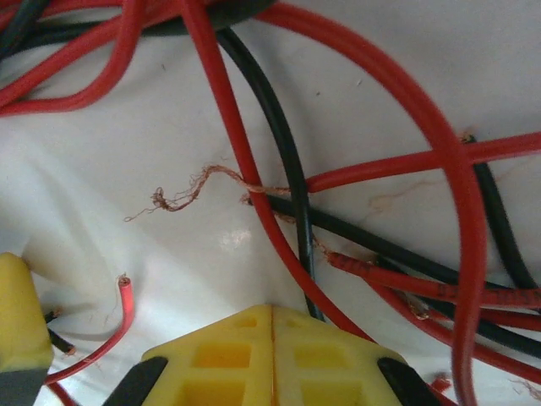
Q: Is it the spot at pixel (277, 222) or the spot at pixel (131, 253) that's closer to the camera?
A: the spot at pixel (277, 222)
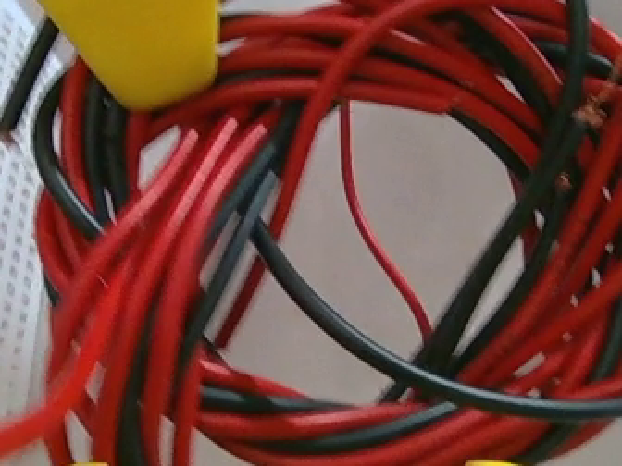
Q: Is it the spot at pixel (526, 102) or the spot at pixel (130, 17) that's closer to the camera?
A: the spot at pixel (130, 17)
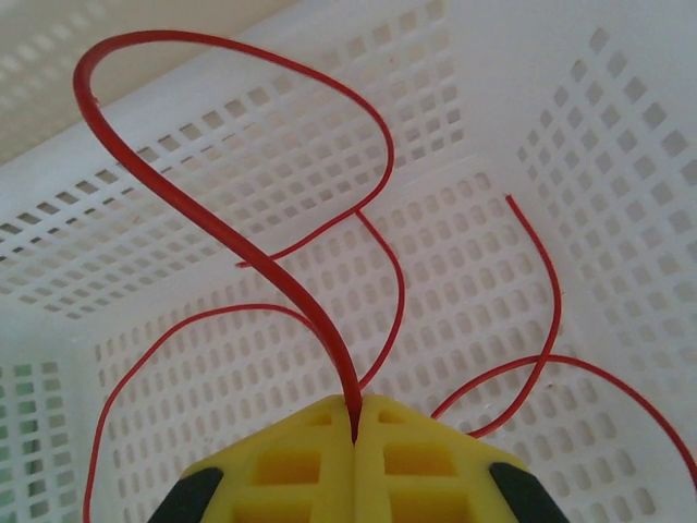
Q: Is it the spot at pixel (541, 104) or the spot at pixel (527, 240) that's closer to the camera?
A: the spot at pixel (541, 104)
